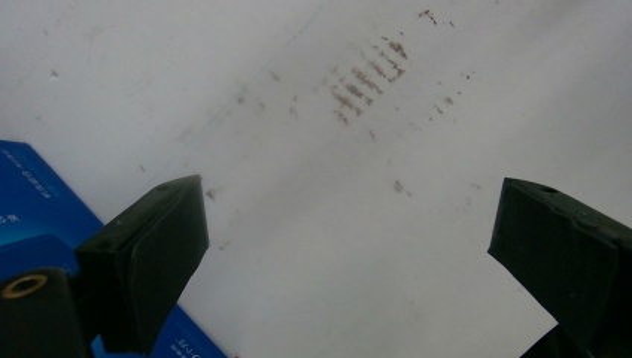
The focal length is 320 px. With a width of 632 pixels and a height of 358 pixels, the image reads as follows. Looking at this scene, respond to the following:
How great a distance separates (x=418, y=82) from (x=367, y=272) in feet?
0.490

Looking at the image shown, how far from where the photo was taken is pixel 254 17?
0.805 ft

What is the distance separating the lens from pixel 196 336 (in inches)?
9.56

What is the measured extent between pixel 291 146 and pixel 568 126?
0.690ft

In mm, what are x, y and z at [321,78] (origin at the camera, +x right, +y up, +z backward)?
(4, 77, -246)

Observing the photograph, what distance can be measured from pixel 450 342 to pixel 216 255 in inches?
7.65

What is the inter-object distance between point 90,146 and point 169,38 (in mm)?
105

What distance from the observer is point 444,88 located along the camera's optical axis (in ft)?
0.799

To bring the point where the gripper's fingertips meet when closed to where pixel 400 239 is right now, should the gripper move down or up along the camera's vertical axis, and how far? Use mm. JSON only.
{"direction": "down", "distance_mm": 39}

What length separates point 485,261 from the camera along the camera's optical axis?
24.8 centimetres

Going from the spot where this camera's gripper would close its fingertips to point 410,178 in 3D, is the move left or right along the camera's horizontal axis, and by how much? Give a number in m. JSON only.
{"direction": "right", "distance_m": 0.062}

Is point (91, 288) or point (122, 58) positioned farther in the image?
point (122, 58)

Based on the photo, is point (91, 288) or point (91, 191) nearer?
point (91, 288)

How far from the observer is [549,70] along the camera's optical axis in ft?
0.791

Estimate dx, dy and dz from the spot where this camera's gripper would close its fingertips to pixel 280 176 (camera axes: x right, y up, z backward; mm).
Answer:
(-37, 9, -135)

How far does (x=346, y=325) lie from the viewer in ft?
0.826

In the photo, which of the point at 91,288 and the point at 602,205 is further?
the point at 602,205

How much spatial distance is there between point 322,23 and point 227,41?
0.243 ft

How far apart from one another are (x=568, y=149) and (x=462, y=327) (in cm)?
15.8

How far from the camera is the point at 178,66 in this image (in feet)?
0.814

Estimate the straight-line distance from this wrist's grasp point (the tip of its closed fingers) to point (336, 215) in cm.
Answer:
13.7

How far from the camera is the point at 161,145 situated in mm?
250

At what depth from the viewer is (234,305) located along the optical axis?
9.96 inches

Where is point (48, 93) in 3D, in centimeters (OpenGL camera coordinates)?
(-21.0, 6.7, -25.1)

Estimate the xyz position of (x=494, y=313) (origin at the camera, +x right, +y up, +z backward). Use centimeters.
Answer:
(13.8, -10.4, -24.9)
